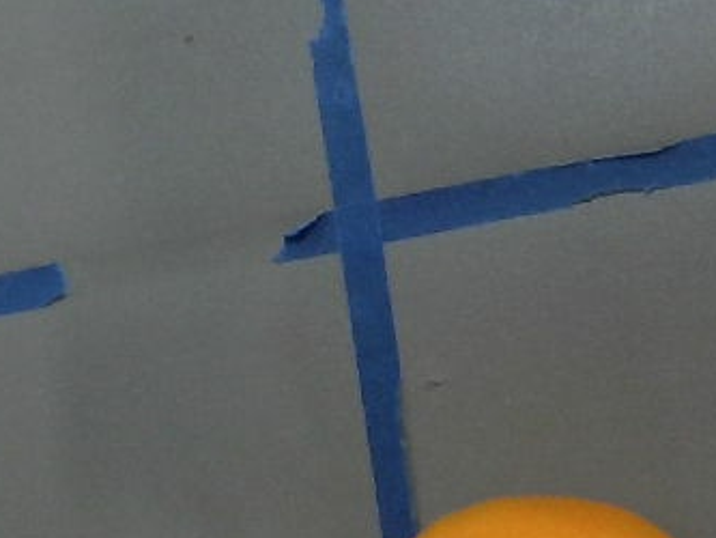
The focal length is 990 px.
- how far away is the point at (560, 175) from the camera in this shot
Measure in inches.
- It's 9 in away.
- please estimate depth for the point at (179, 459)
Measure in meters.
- Roughly 0.23 m from the viewpoint.
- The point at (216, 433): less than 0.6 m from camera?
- yep
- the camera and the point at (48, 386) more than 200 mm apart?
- yep
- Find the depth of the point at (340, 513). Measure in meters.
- Maybe 0.22 m.
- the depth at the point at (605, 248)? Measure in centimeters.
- Close to 21 cm.
